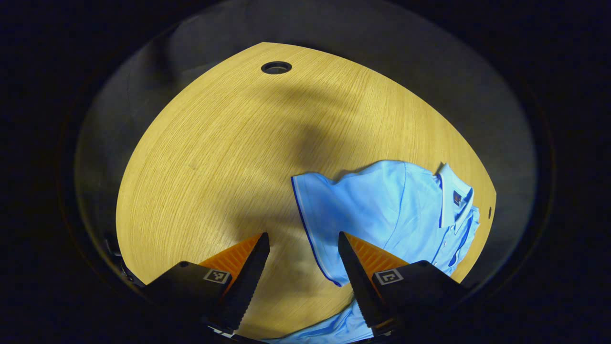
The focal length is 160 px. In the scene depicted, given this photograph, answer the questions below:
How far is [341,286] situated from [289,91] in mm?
291

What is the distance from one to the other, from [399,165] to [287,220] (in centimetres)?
15.6

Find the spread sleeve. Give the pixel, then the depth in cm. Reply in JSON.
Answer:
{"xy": [320, 215], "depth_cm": 14.9}

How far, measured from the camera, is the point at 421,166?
183 millimetres

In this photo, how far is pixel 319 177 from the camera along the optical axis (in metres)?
0.158

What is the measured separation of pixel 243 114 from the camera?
6.58 inches

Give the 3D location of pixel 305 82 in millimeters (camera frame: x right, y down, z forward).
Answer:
(1, -157, 189)

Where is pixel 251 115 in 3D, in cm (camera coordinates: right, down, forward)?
(-6.6, -8.4, 16.8)

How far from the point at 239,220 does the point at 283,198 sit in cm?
5.4

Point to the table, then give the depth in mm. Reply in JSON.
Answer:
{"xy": [201, 157], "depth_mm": 150}

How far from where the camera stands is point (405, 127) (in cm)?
19.3

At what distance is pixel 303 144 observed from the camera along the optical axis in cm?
16.7

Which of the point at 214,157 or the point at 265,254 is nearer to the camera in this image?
the point at 265,254

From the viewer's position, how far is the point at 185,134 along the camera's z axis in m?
0.152

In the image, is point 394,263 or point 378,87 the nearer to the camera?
point 394,263

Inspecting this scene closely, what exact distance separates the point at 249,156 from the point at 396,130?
0.675 feet

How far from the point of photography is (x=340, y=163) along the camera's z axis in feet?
0.548

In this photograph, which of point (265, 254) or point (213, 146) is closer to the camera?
point (265, 254)

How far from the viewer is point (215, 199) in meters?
0.143
